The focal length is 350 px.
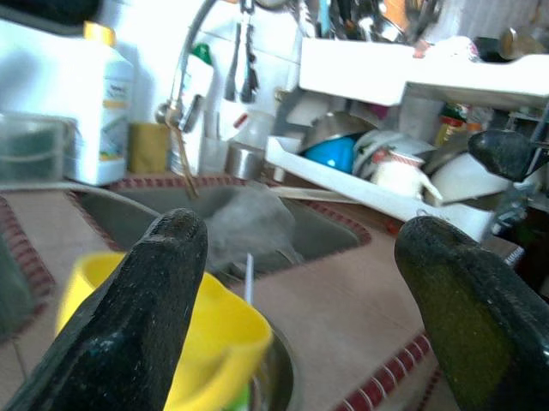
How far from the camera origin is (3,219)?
38.7cm

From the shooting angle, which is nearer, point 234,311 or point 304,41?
point 234,311

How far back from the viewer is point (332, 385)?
0.825 feet

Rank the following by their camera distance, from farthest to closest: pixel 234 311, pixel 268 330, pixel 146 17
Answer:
pixel 146 17 → pixel 234 311 → pixel 268 330

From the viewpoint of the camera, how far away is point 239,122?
29.38 inches

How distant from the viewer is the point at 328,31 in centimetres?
65.8

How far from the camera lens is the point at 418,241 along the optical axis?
9.1cm

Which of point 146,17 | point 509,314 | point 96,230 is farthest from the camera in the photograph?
point 146,17

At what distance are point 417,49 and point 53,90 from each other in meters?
0.618

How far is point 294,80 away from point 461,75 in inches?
16.69

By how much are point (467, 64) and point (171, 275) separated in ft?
2.097

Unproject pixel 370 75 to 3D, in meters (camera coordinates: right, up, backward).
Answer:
(0.173, 0.235, -0.626)

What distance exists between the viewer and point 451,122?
2.847 ft

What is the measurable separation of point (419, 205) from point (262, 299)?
0.349 m

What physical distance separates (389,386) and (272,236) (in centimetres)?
43.8

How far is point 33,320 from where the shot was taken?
9.97 inches

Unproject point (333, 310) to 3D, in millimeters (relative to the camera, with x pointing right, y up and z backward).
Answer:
(58, -106, -344)

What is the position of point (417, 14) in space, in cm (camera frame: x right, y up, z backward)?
(26.3, 35.3, -63.3)

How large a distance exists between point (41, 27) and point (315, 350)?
22.07 inches

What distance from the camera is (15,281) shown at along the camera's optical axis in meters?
0.336

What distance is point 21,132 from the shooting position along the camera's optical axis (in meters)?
0.432

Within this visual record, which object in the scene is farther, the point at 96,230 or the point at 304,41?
the point at 304,41

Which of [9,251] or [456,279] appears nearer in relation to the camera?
[456,279]
